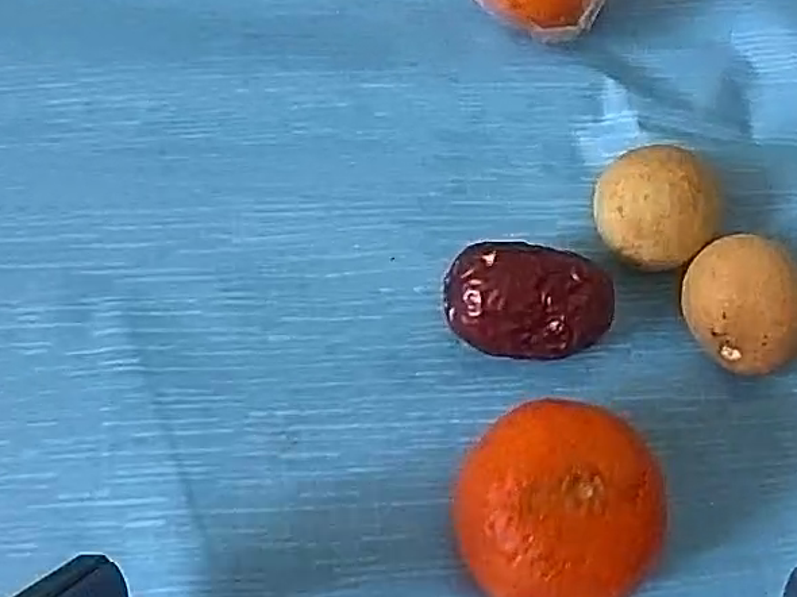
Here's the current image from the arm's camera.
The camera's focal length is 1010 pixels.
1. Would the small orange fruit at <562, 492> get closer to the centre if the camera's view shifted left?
no
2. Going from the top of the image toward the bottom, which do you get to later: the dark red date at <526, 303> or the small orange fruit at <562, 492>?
the small orange fruit
